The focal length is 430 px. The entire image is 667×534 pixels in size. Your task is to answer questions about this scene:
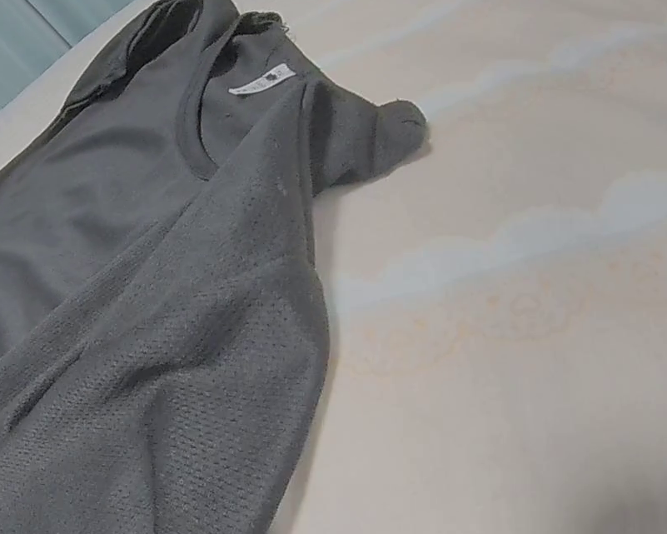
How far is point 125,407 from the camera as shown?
0.103 m

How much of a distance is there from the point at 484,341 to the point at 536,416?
0.020 metres

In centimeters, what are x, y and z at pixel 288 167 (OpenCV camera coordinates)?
(-1.2, -3.0, 13.4)

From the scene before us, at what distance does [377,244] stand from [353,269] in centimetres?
1.0

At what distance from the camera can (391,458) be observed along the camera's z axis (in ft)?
0.282

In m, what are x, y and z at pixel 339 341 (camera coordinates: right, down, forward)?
(0.002, 0.018, 0.108)

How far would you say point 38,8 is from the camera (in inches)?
48.23

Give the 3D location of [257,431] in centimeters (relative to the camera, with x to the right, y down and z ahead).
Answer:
(-1.5, 3.5, 8.9)

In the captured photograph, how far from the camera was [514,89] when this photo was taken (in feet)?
0.509

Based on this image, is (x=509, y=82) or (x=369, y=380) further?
(x=509, y=82)

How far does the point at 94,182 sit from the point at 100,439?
0.190 metres

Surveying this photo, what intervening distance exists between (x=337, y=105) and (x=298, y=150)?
2.5 centimetres

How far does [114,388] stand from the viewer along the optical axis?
0.105 m

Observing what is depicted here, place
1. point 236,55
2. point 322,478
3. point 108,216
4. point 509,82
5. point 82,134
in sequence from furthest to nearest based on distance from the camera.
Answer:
point 82,134, point 236,55, point 108,216, point 509,82, point 322,478

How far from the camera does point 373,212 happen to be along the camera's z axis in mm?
137

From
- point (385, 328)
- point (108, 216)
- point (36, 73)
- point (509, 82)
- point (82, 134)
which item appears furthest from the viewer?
point (36, 73)

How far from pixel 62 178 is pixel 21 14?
4.991ft

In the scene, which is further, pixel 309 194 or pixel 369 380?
pixel 309 194

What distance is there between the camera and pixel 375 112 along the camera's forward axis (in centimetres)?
15.7

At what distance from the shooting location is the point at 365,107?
0.509ft

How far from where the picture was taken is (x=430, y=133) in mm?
154

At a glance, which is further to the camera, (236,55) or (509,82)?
(236,55)

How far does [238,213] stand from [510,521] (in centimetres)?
9.9
